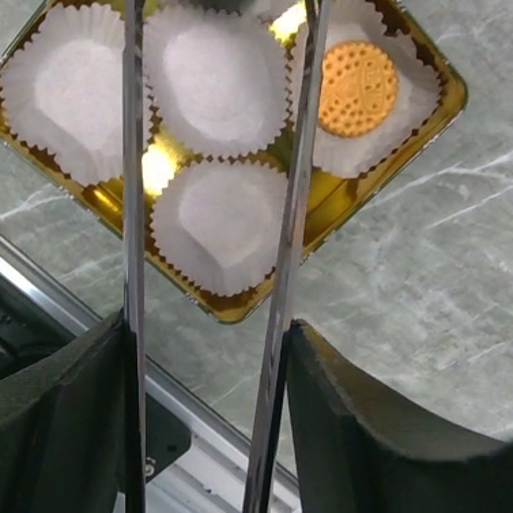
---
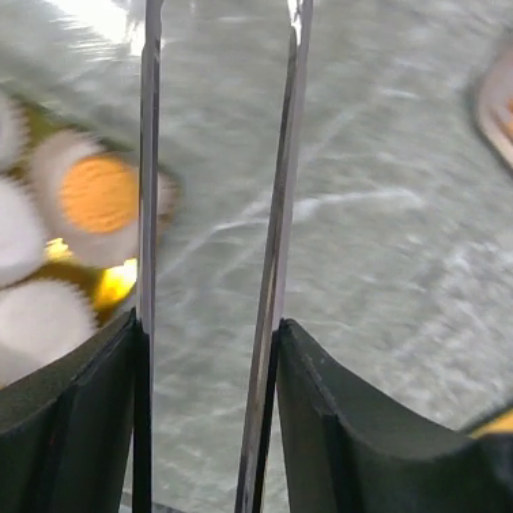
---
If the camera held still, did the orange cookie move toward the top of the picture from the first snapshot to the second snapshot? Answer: no
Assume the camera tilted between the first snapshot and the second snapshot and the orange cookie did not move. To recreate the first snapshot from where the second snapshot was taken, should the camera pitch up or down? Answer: down
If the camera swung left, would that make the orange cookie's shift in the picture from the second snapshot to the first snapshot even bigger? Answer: yes
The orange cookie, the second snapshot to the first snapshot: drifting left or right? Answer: right
